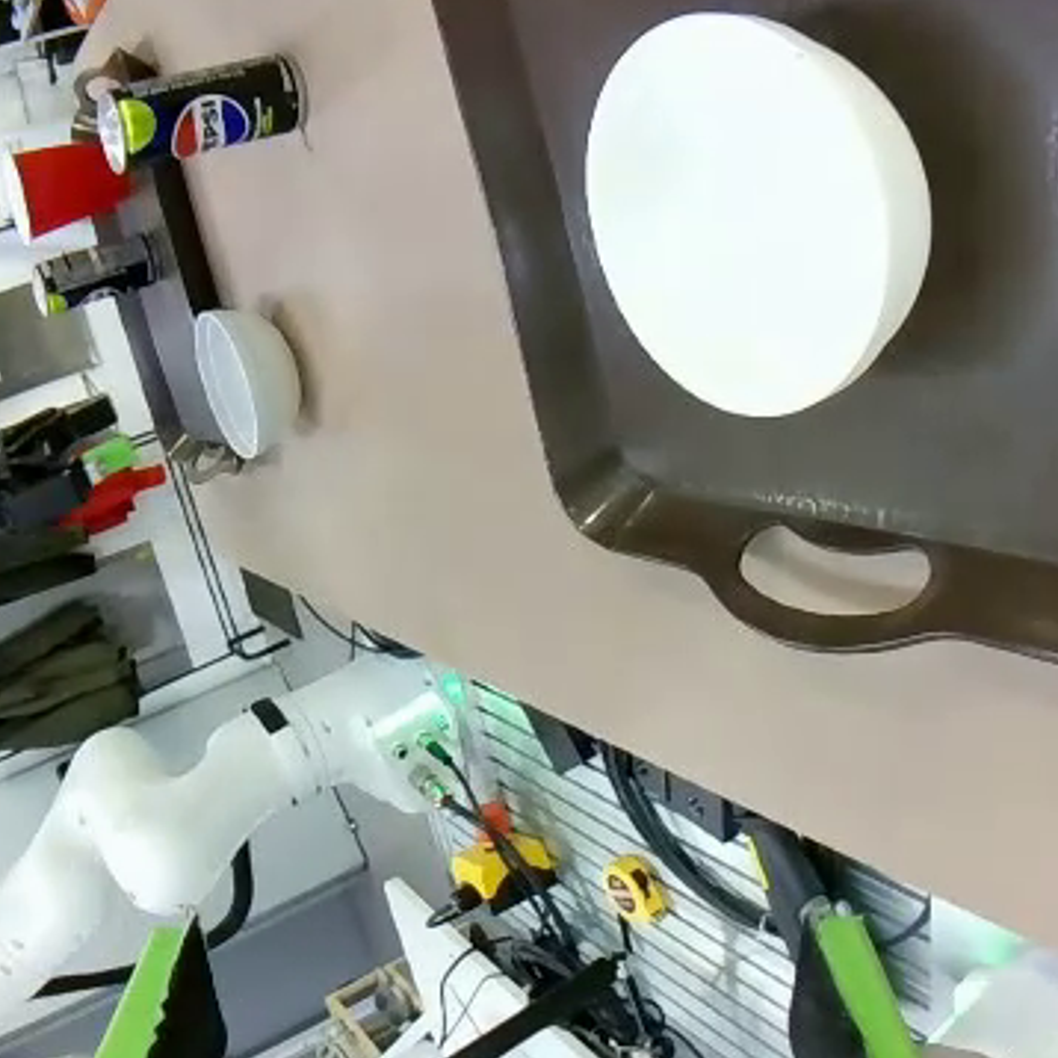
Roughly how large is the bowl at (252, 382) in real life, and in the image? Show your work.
Actual size ≈ 10.2 cm
Edges: (230, 310), (271, 446)
Size in the image = sqrt((271 - 230)^2 + (446 - 310)^2) = 142 px
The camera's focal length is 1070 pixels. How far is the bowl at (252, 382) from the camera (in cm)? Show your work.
Depth = focal length * actual size / size in the image = 1070 * 10.2 / 142 = 76.9 cm
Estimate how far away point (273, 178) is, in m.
0.65
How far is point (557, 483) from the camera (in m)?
0.45
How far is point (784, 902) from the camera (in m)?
0.67
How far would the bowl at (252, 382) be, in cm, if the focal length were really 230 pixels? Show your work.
Depth = focal length * actual size / size in the image = 230 * 10.2 / 142 = 16.5 cm
